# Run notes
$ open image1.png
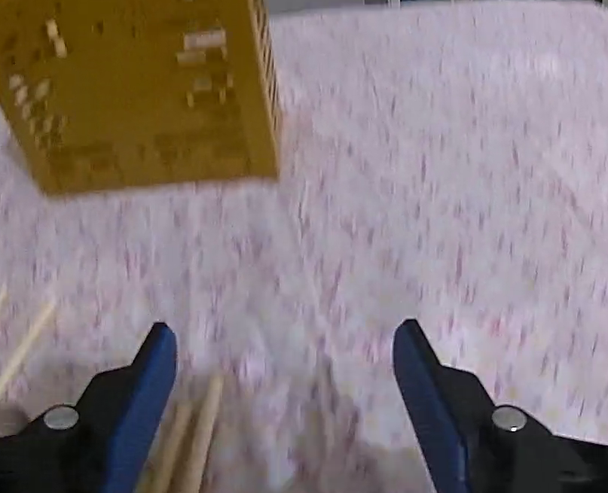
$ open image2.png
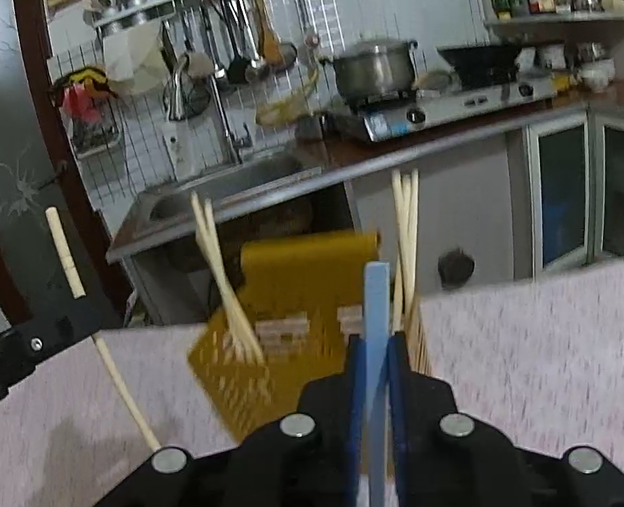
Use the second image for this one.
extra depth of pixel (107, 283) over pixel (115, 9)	0.449 m
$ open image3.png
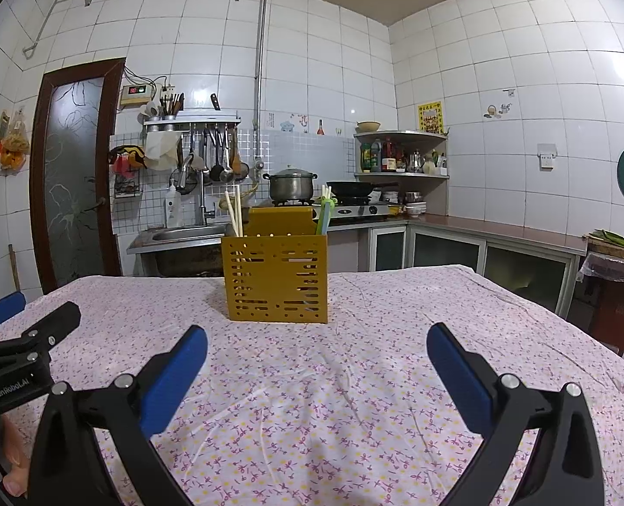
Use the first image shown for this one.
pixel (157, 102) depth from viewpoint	0.214 m
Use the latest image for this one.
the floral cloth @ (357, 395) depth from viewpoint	0.227 m
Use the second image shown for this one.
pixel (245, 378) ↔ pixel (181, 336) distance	0.307 m
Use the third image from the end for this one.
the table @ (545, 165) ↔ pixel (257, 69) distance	0.166 m
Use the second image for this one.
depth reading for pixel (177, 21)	1.216 m
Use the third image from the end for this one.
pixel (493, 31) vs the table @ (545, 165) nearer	The table @ (545, 165)
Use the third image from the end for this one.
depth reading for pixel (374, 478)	0.147 m
